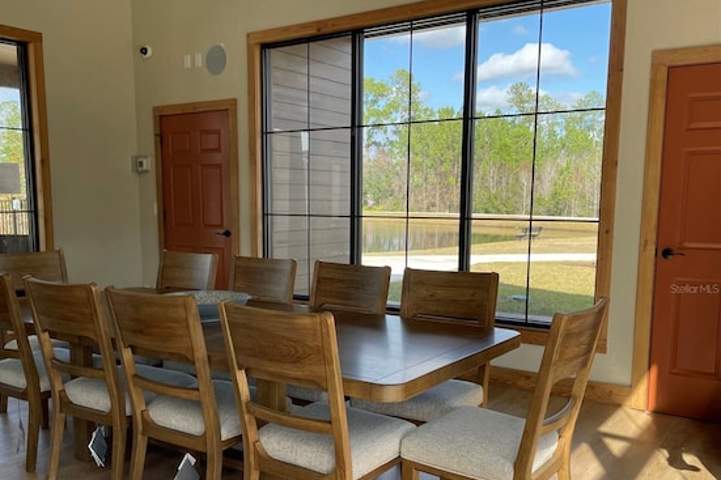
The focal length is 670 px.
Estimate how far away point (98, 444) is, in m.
3.029
